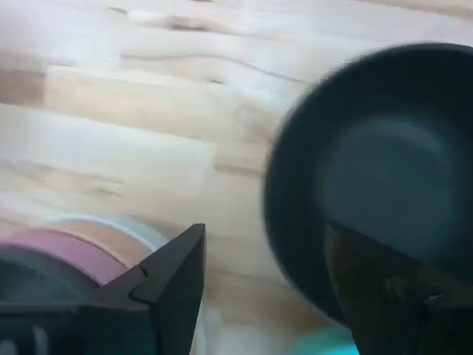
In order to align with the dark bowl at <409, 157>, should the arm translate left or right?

Hmm, right.

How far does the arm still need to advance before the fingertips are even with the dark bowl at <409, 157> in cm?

That'd be 10.3 centimetres.

